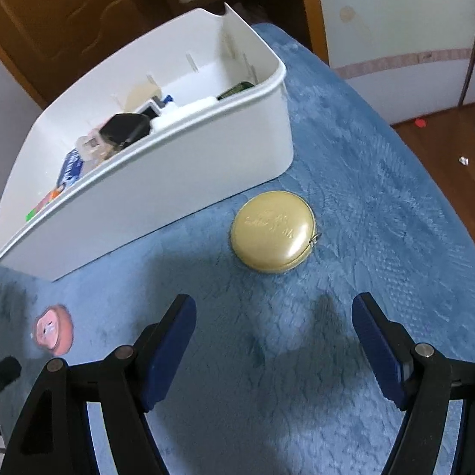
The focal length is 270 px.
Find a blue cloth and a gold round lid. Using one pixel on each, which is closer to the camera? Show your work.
Blue cloth: at (274, 393), depth ≈ 12.9 cm
Gold round lid: at (274, 227), depth ≈ 15.7 cm
Compare the depths: 12.9 < 15.7
Closer to the camera: blue cloth
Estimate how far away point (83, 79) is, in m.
0.23
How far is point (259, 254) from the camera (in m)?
0.15
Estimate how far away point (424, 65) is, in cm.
73.1
